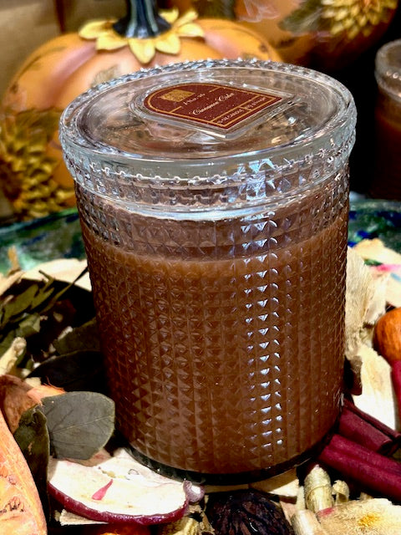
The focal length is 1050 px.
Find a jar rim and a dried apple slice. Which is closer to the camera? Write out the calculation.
Jar rim: pixel (223, 165), depth ≈ 29.8 cm
Dried apple slice: pixel (117, 490), depth ≈ 33.4 cm
Compare the depths: 29.8 < 33.4
Closer to the camera: jar rim
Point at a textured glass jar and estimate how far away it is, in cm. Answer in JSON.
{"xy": [217, 257], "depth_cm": 31.2}
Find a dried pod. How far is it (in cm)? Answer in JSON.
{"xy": [246, 514], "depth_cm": 33.2}
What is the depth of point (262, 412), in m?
0.341
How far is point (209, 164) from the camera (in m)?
0.298
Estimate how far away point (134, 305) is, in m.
0.330
